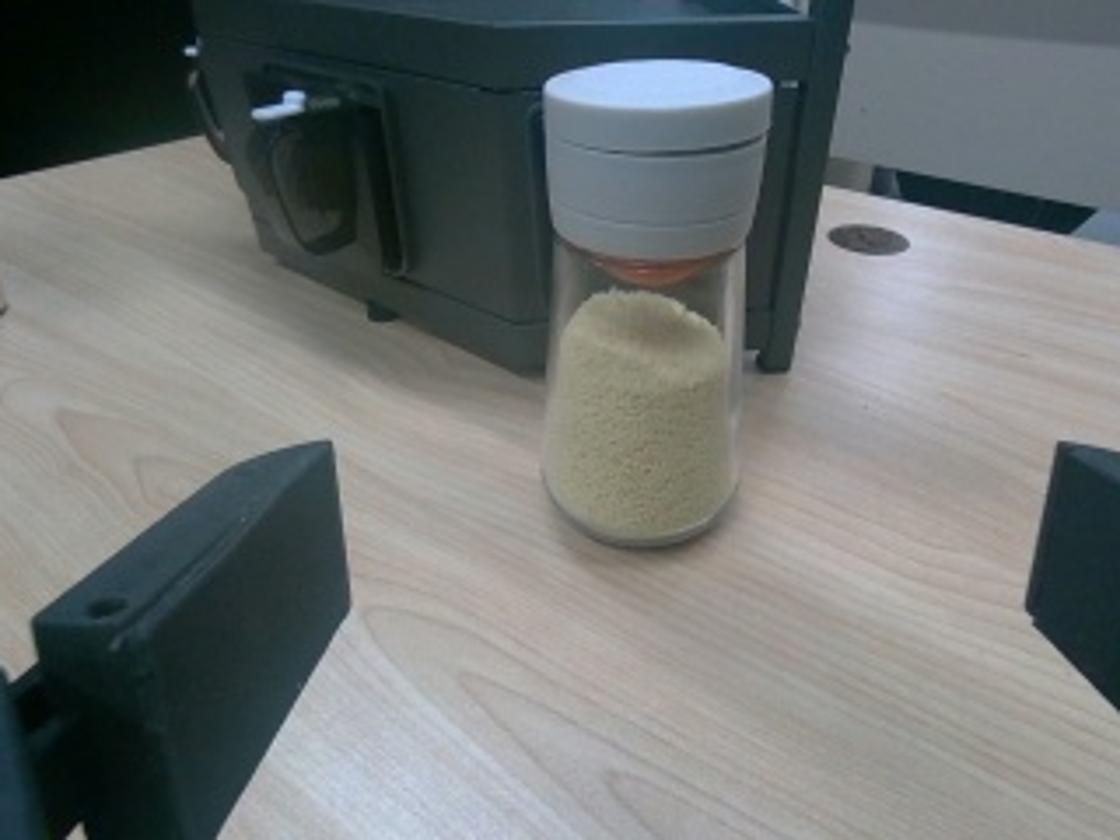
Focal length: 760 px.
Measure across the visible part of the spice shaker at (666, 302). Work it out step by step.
Actual size ≈ 5.7 cm
Endpoints: (554, 302), (743, 302)
Size in pixels = 743 − 554 = 189 px
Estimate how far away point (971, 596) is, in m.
0.250
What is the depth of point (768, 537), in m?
0.272
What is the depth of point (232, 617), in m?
0.069
